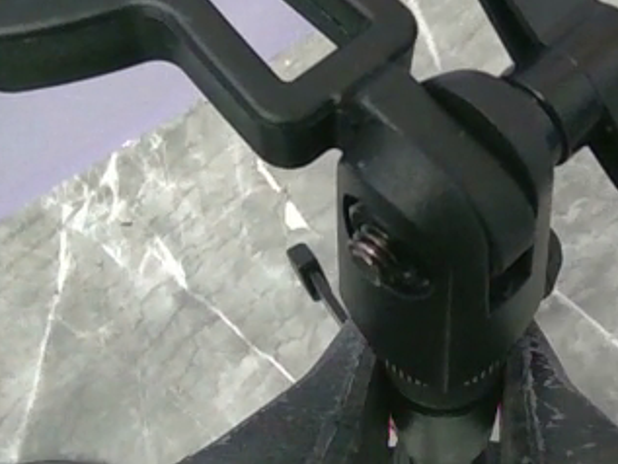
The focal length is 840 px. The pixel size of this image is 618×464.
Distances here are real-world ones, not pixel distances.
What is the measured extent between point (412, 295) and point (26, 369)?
1.105 ft

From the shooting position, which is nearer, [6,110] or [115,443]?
[115,443]

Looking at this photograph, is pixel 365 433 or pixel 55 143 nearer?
pixel 365 433

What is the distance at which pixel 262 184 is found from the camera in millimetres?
419

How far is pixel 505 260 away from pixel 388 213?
1.4cm

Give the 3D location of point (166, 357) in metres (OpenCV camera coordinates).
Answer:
(-0.059, 0.055, 0.389)

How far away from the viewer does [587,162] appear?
38.1 centimetres

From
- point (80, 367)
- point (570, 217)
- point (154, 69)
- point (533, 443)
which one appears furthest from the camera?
point (154, 69)

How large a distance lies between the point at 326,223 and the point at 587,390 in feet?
0.469

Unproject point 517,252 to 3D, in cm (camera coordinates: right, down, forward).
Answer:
(2.3, 0.2, 9.2)

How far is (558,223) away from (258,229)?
0.140 meters

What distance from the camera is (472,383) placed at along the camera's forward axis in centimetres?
10.6

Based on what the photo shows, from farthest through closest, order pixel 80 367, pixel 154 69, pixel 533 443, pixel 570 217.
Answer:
pixel 154 69 > pixel 80 367 > pixel 570 217 > pixel 533 443

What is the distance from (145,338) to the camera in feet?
1.300

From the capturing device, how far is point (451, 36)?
17.19 inches

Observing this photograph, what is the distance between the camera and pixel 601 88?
96 millimetres

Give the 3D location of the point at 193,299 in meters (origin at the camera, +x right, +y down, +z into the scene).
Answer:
(-0.049, 0.030, 0.399)

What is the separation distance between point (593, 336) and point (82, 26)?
11.10 inches

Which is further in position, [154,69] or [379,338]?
[154,69]

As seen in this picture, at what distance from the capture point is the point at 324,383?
0.108 meters

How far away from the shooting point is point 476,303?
0.096 meters

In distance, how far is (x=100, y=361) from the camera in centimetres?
39.6

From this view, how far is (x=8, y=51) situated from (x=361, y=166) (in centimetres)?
5.0
